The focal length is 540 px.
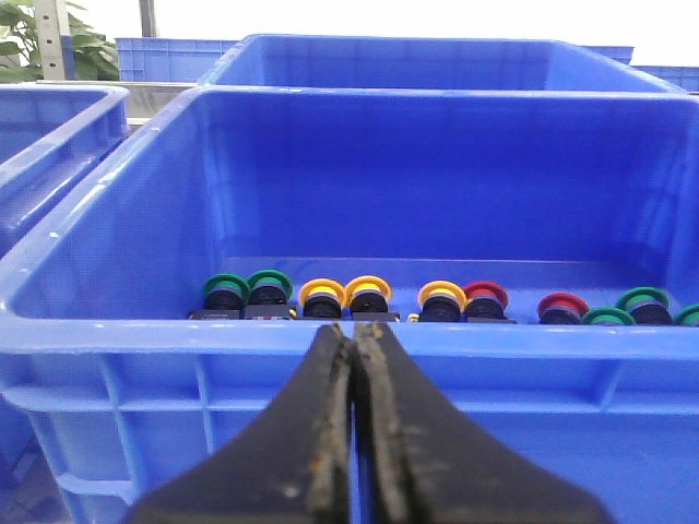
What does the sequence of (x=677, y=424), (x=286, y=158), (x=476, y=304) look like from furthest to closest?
(x=286, y=158) > (x=476, y=304) > (x=677, y=424)

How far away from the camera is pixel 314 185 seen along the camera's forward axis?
0.466 meters

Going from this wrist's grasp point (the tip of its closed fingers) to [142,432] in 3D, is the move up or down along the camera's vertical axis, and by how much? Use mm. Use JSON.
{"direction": "down", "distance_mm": 34}

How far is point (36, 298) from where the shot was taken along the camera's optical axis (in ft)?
0.652

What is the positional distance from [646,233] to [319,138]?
30.7 cm

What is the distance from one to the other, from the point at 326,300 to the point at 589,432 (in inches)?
9.21

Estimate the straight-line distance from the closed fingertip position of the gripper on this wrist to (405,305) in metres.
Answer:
0.336

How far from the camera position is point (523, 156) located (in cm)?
46.0

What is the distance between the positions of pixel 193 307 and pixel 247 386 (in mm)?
239

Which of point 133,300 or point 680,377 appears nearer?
point 680,377

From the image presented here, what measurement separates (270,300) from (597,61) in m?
0.454

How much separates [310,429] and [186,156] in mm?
345

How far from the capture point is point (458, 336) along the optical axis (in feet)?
0.554

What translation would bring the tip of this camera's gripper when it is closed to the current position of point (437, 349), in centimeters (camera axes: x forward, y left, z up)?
(4.9, -2.7, -0.1)

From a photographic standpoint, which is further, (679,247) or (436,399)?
(679,247)

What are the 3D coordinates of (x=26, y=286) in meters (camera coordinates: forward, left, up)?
(0.192, 0.114, -0.016)

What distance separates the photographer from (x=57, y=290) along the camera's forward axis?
214 mm

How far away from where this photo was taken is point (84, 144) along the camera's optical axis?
1.165 ft

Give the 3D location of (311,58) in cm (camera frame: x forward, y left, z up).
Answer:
(71.4, 5.1, 24.0)

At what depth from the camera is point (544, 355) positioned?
0.540 ft

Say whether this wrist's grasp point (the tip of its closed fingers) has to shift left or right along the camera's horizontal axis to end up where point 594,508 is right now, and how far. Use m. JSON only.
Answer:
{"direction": "right", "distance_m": 0.024}

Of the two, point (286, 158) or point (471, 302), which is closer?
point (471, 302)

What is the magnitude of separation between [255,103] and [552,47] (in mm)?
462

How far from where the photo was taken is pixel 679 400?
18.2 centimetres

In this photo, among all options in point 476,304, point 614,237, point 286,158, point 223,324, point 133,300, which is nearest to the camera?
point 223,324

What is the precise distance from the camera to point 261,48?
0.697 meters

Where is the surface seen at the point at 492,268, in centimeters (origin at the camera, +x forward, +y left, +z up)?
(50.0, -13.1, -2.6)
